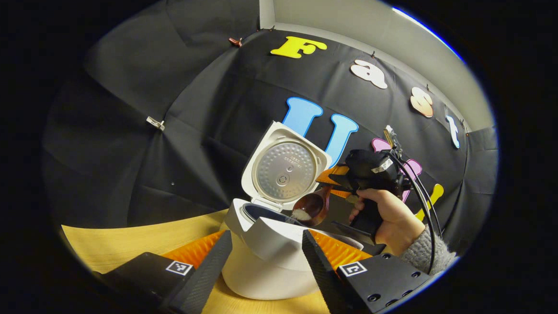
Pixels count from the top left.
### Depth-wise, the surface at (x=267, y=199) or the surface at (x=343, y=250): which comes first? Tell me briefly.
the surface at (x=343, y=250)

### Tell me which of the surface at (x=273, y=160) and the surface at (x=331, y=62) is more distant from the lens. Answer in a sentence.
That's the surface at (x=331, y=62).

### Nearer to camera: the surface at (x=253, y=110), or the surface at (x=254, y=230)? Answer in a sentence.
The surface at (x=254, y=230) is closer to the camera.

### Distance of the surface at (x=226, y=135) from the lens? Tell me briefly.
Roughly 659mm from the viewpoint.

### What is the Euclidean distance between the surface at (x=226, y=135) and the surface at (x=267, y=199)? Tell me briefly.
Looks like 392mm.

